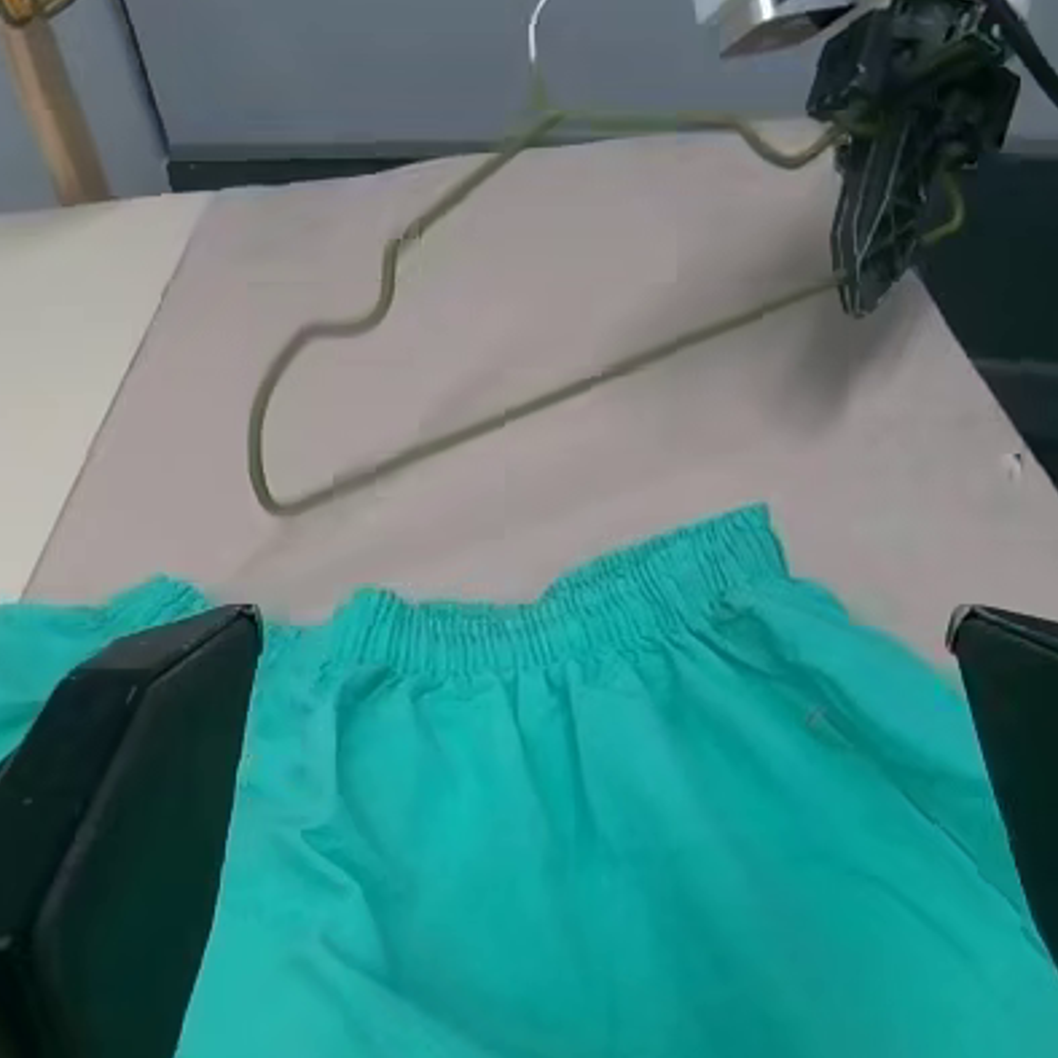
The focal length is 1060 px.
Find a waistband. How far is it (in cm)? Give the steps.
Location: (656, 589)
Edges: (332, 658), (783, 558)
Size in pixels = sqrt((783 - 332)^2 + (658 - 558)^2) = 462 px
True size ≈ 14.0 cm
Depth = focal length * true size / size in pixels = 1060 * 14.0 / 462 = 32.1 cm
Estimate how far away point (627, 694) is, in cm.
30.3
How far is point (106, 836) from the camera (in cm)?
6.7
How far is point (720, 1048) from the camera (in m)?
0.235
